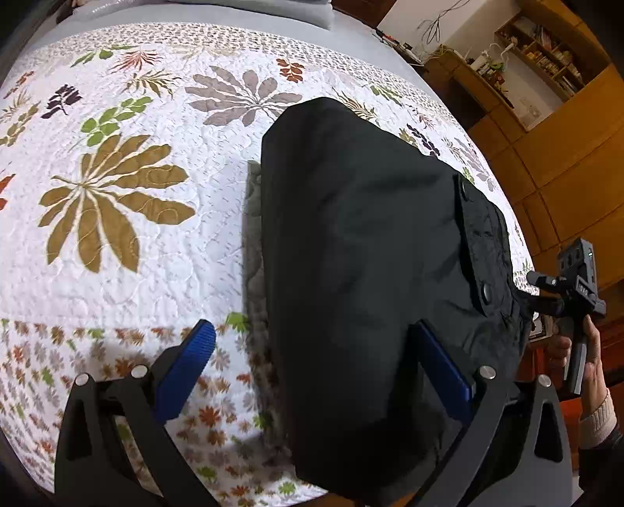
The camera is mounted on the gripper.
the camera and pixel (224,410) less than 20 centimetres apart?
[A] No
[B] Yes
[B] Yes

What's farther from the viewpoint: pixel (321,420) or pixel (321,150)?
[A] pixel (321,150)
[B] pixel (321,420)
[A] pixel (321,150)

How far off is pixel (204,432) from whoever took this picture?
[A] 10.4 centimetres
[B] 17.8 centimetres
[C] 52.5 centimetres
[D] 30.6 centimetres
[A] 10.4 centimetres

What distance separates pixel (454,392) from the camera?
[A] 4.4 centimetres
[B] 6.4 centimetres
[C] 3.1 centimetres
[B] 6.4 centimetres

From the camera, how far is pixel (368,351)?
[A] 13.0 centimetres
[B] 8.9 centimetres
[B] 8.9 centimetres

